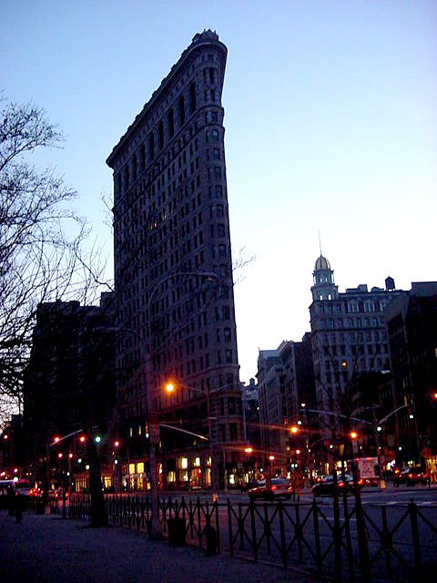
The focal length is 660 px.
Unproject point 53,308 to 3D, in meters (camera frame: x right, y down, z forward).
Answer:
(-3.35, 0.34, 13.49)

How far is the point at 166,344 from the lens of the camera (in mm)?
22922

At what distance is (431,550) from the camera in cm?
1470

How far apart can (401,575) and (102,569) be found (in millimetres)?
6662

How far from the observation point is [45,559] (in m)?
17.6

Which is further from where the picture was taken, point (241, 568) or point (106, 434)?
point (106, 434)

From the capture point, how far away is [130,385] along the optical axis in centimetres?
2769

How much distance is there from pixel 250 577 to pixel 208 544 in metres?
4.27

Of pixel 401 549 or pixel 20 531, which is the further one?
pixel 20 531

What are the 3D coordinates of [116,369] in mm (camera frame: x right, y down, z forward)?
(-2355, 1806, 15422)

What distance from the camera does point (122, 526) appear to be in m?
30.0

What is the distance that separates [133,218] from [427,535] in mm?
11348

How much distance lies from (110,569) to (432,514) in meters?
12.3

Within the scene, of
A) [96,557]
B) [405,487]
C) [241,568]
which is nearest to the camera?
[241,568]

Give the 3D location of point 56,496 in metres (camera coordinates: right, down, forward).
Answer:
(-16.78, 21.22, 69.00)

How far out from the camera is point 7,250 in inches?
556

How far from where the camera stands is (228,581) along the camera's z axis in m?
12.3

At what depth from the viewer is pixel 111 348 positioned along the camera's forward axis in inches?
567

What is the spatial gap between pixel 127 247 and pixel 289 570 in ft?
28.8

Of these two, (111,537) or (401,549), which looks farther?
(111,537)

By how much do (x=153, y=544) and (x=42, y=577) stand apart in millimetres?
6646

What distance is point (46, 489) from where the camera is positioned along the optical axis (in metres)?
64.2

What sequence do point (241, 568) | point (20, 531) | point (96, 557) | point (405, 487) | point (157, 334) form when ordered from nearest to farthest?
point (241, 568), point (96, 557), point (157, 334), point (20, 531), point (405, 487)
